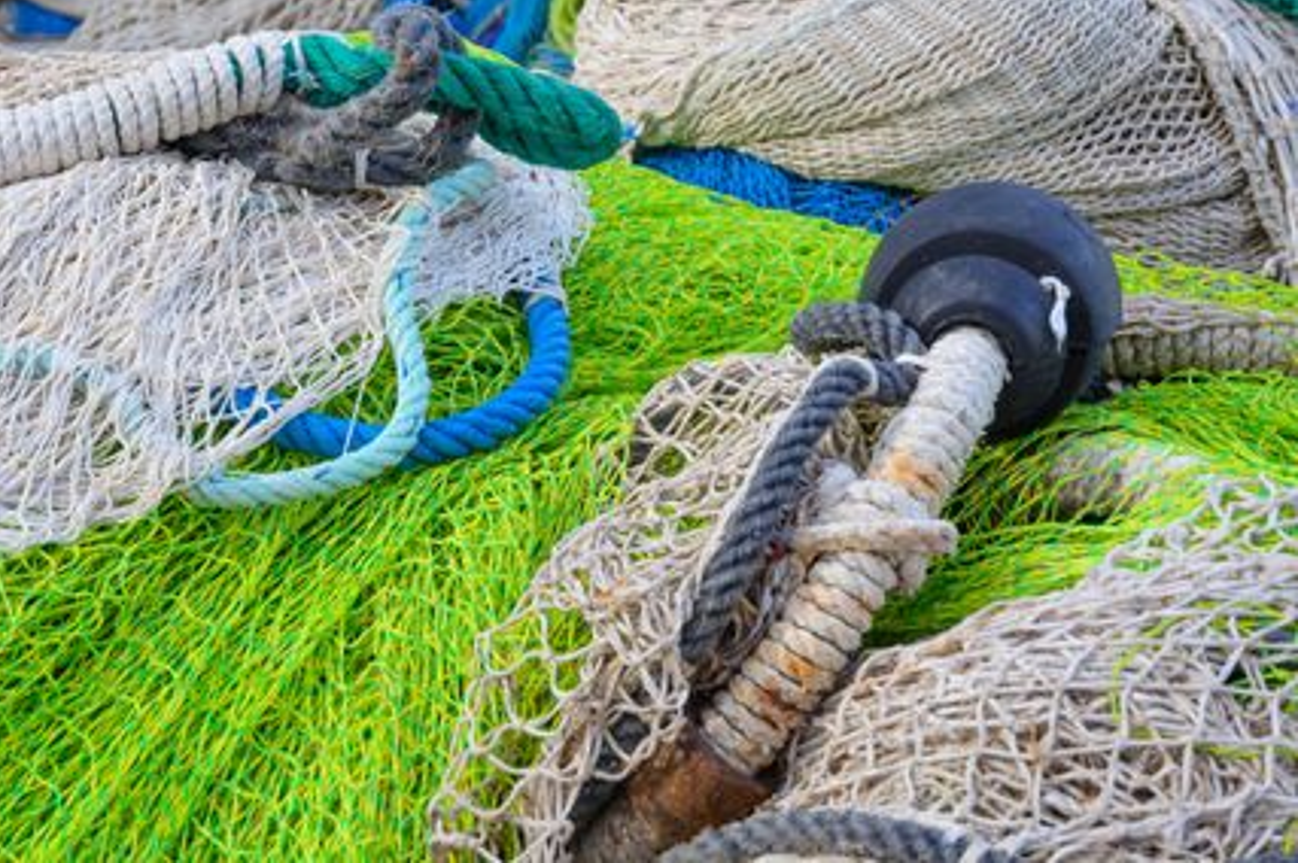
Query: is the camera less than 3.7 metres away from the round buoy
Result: yes
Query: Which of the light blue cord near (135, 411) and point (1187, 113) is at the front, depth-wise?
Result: the light blue cord near (135, 411)
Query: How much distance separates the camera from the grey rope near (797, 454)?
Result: approximately 1.67 metres
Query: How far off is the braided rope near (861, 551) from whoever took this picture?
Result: approximately 1.63 metres
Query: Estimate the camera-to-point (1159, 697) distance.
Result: approximately 1.53 metres
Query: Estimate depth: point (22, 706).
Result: approximately 1.71 metres
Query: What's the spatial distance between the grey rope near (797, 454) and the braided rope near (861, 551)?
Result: approximately 0.07 metres
